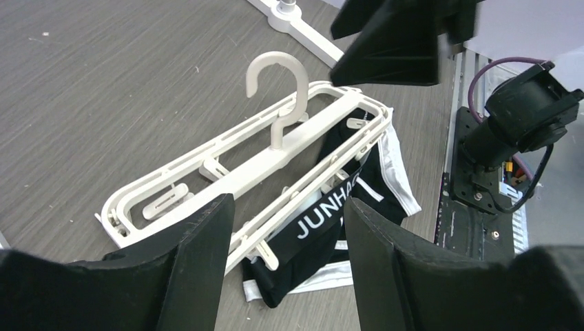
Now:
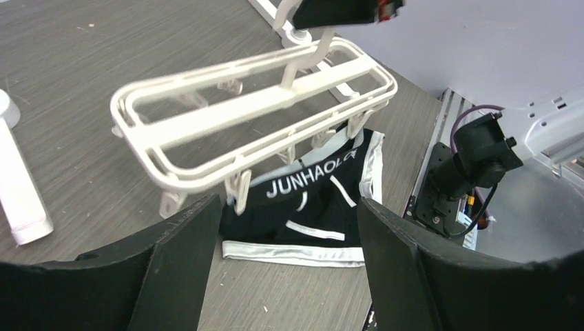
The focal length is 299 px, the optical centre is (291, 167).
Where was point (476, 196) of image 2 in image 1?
[514, 160]
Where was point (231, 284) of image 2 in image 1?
[259, 316]
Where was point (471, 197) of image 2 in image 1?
[509, 163]
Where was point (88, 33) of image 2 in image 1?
[43, 43]
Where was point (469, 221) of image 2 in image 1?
[513, 191]
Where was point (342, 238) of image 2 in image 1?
hidden
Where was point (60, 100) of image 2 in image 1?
[21, 127]
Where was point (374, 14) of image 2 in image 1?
moved
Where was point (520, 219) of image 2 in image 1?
[568, 179]
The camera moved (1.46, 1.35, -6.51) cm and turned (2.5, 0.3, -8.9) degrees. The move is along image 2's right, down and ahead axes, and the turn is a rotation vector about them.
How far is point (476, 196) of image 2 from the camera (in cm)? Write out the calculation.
Same point in image 1: (514, 160)
Lens distortion: small
With the camera's turn undone = (514, 160) rotated by (-2.5, -0.3, 8.9) degrees = (510, 207)
Shift in x = 510 − 476 = 34 px
Pixels from centre = 510 − 291 = 219 px
Depth = (focal length × move right − pixels from centre × move ahead) ÷ shift = (299 × 1.46 − 219 × (-6.51)) ÷ 34 = (436.54 − (-1425.69)) ÷ 34 = 1862.23 ÷ 34 = 54.8 cm
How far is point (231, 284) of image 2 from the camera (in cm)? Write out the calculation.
Same point in image 1: (259, 316)
Lens distortion: small
With the camera's turn undone = (259, 316) rotated by (-2.5, -0.3, 8.9) degrees = (232, 326)
Shift in y = 326 − 284 = 42 px
Pixels from centre = 326 − 167 = 159 px
Depth = (focal length × move down − pixels from centre × move ahead) ÷ shift = (299 × 1.35 − 159 × (-6.51)) ÷ 42 = (403.65 − (-1035.09)) ÷ 42 = 1438.74 ÷ 42 = 34.3 cm
